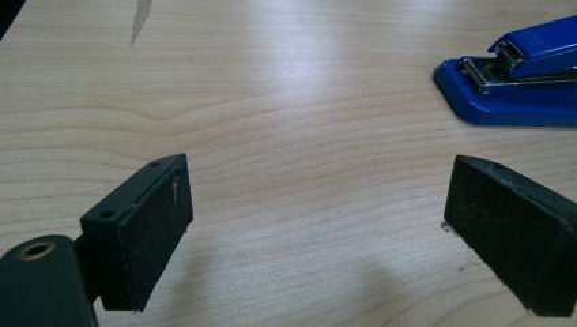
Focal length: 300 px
From where the camera stands, is the surface at <294, 17> or the surface at <26, 98> closer? Answer in JSON. -> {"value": "surface at <26, 98>"}
Range to the stapler at <513, 78>? Report lengths in centimeters. Answer in JSON. -> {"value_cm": 16.1}
Which is farther away in this picture, the surface at <225, 64> or the surface at <117, 259>? Answer in JSON. -> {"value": "surface at <225, 64>"}
How much distance separates the camera from the surface at <355, 74>? Report lengths in centimeters. Answer in JSON. -> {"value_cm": 18.4}
What's the straight distance from the surface at <26, 98> over to the stapler at <513, 78>? Report lengths in centimeters. Answer in JSON. -> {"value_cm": 25.5}
